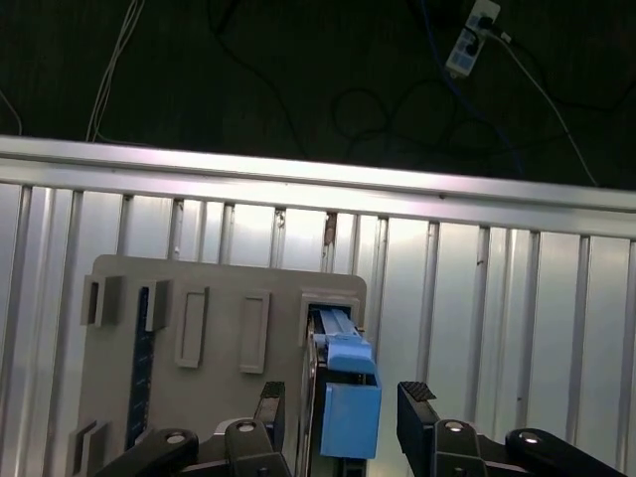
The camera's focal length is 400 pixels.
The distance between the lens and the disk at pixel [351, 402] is 144 mm.
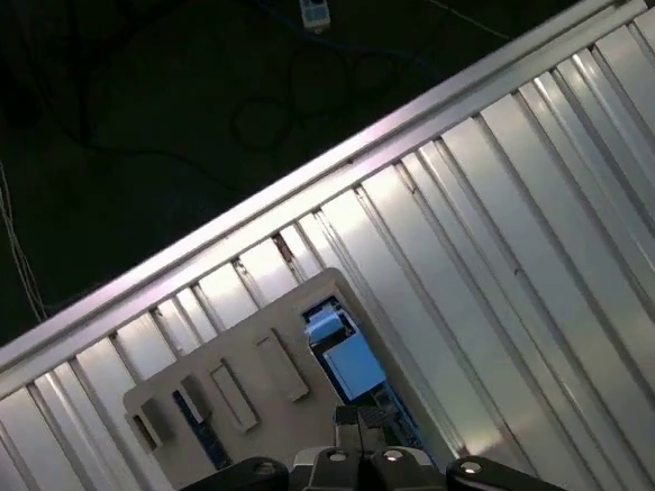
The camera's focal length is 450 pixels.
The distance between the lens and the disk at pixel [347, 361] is 212 mm.
